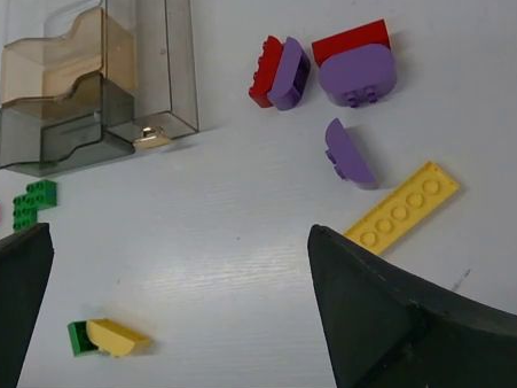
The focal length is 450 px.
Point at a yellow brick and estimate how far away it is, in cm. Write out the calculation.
Location: (429, 186)
Edge pixels: (388, 195), (414, 224)
Span in the image = √((414 - 388)² + (224 - 195)²) = 39 px
True span ≈ 3.1 cm
Distance = focal length × true span / span in the image = 450 × 3.1 / 39 = 35.8 cm
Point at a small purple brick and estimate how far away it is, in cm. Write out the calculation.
Location: (354, 77)
Edge pixels: (350, 49), (366, 101)
Span in the image = √((366 - 350)² + (101 - 49)²) = 54 px
True span ≈ 4.7 cm
Distance = focal length × true span / span in the image = 450 × 4.7 / 54 = 39.2 cm
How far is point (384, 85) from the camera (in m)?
0.379
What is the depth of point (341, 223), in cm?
39.5
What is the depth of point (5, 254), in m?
0.114
